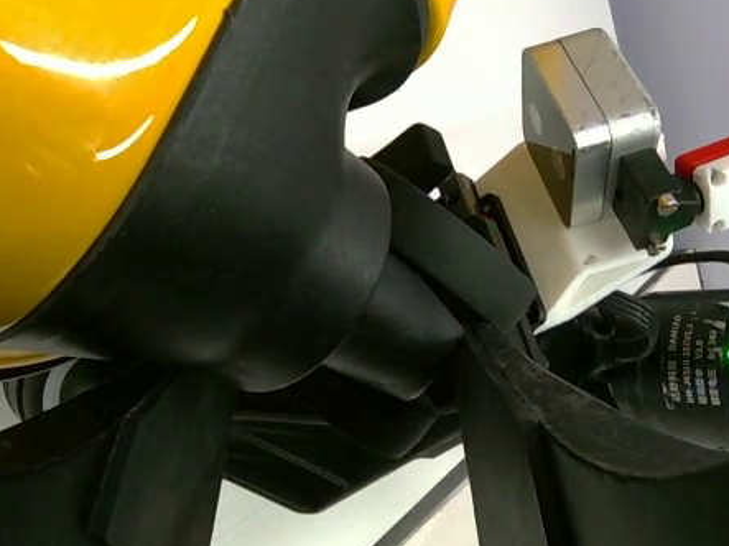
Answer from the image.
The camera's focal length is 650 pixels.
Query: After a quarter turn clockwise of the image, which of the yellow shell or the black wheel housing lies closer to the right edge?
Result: the yellow shell
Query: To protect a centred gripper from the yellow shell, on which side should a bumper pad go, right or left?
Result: left
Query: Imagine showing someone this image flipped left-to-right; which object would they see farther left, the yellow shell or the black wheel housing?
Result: the black wheel housing
